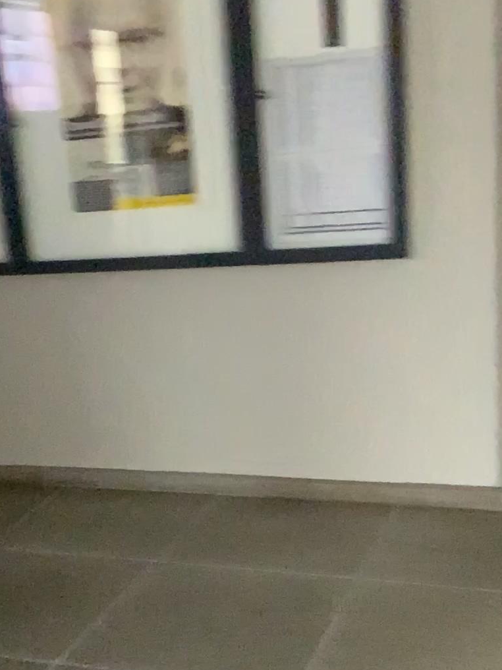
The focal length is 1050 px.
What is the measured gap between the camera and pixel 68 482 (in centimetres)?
414

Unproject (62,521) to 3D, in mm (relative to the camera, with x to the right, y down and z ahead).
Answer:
(-691, 687, 3803)

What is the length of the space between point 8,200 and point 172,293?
0.74 metres

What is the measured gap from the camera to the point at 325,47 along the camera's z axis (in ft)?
11.7

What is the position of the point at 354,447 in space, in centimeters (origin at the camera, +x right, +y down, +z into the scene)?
(37, 41, 382)

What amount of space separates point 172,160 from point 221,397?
2.91ft

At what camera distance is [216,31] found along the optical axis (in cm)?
364

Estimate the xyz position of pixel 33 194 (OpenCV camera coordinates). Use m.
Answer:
(-0.83, -0.53, 4.01)

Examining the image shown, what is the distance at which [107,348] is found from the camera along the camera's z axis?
4060 mm

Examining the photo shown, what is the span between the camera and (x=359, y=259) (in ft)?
12.1

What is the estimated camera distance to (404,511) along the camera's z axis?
370 centimetres

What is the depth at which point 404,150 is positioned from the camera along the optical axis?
355 centimetres

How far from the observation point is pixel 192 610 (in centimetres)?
304

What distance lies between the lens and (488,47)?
340 centimetres
